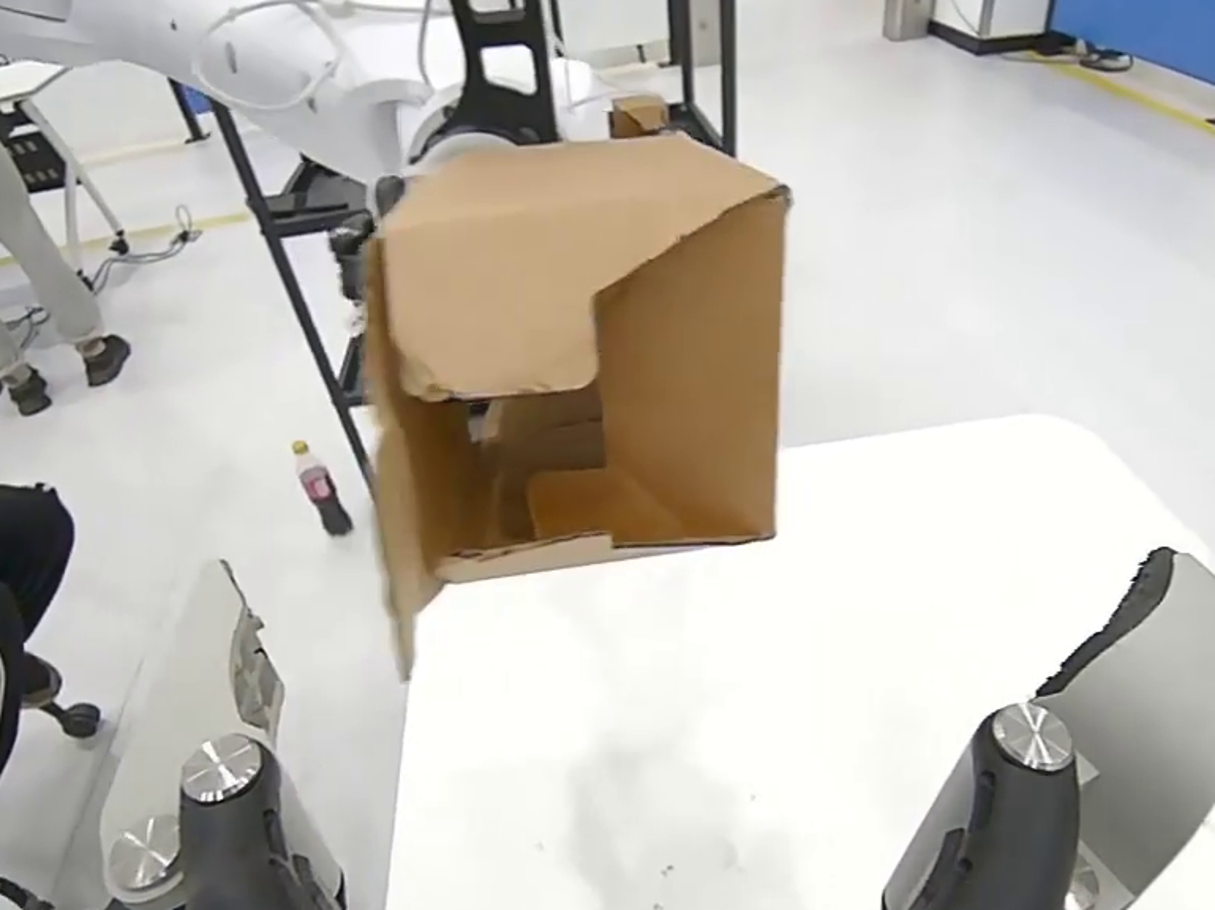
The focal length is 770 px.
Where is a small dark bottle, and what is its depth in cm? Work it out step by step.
Location: (326, 493)
Edge pixels: (295, 440), (343, 536)
Apparent size = sqrt((343 - 295)^2 + (536 - 440)^2) = 107 px
Physical size: about 24.4 cm
Depth = focal length * physical size / apparent size = 770 * 24.4 / 107 = 175.6 cm
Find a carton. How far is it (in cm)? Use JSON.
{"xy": [658, 327], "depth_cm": 16.5}
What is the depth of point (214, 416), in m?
2.162
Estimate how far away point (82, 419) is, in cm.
224.1
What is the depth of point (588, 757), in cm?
48.4
